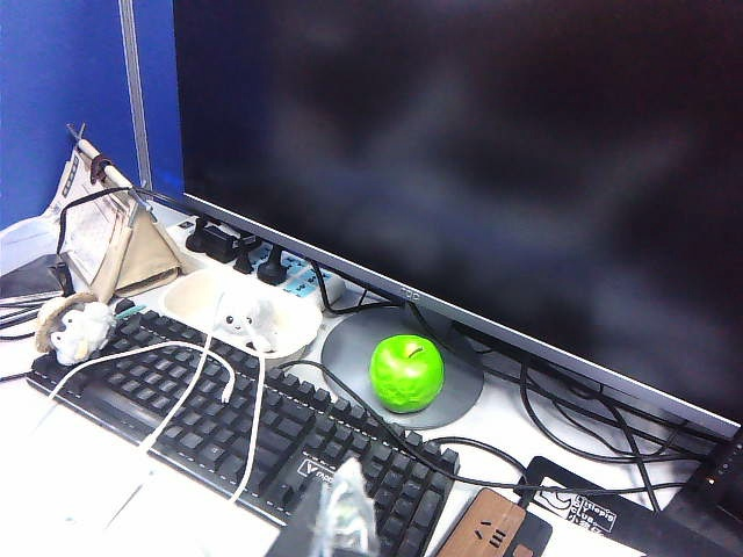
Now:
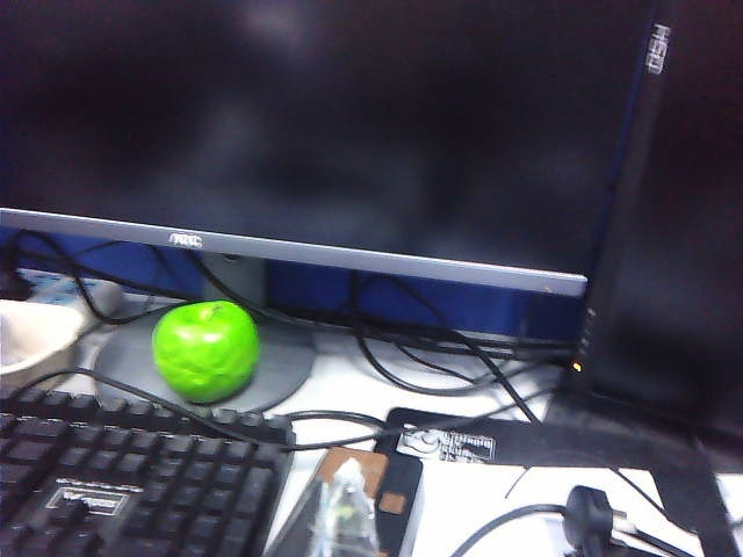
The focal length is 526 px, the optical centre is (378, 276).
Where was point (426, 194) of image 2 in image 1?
[613, 322]
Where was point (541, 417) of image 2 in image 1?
[664, 507]
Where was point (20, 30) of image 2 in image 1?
[328, 128]
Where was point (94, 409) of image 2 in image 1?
[328, 404]
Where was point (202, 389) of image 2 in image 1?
[399, 406]
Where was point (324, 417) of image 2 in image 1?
[481, 447]
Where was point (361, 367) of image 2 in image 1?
[517, 405]
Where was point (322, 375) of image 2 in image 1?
[484, 404]
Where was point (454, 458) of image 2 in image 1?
[579, 522]
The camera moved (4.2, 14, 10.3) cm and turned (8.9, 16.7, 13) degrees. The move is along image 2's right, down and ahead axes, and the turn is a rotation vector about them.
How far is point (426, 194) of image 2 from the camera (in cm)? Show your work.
Match in image 1: (613, 322)
Lens distortion: small
Corrected for the turn = (613, 322) rotated by (-8.9, -16.7, -13) degrees = (462, 364)
Shift in y = 364 − 194 = 170 px
Pixels from centre = 364 − 276 = 88 px
Depth = (focal length × move down − pixels from centre × move ahead) / shift = (526 × 14 − 88 × 10.3) / 170 = (7364 − 906.4) / 170 = 6457.6 / 170 = 38.0 cm
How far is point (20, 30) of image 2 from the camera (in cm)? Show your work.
Match in image 1: (328, 128)
Lens distortion: small
Corrected for the turn = (328, 128) rotated by (-8.9, -16.7, -13) degrees = (144, 238)
Shift in y = 238 − 30 = 208 px
Pixels from centre = 238 − 276 = -38 px
Depth = (focal length × move down − pixels from centre × move ahead) / shift = (526 × 14 − (-38) × 10.3) / 208 = (7364 − (-391.4)) / 208 = 7755.4 / 208 = 37.3 cm
